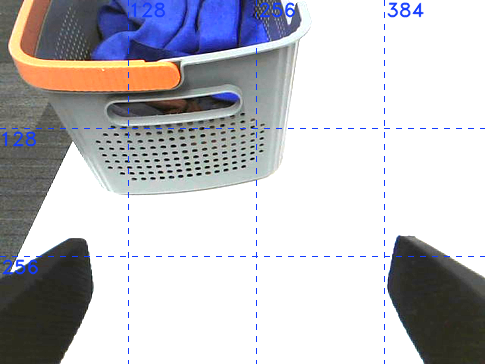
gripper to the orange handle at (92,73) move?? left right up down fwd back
11.3 cm to the left, then 3.6 cm up, then 19.9 cm forward.
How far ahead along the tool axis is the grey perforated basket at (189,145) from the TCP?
26.0 cm.
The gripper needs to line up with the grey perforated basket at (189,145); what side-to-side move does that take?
4.9 cm to the left.
